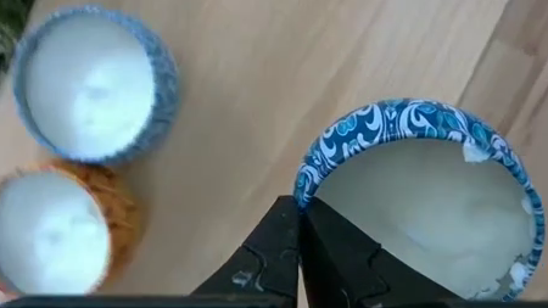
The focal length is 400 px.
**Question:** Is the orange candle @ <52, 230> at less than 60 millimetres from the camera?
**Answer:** No.

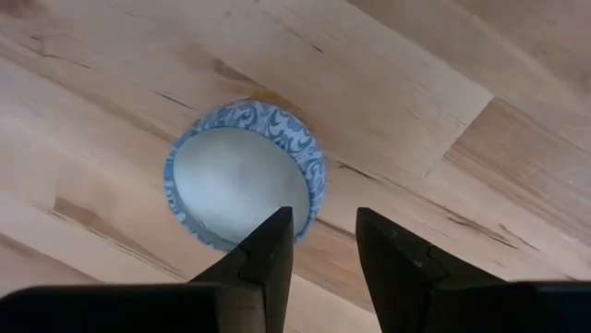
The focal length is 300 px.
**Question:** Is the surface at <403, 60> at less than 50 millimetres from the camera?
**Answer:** No.

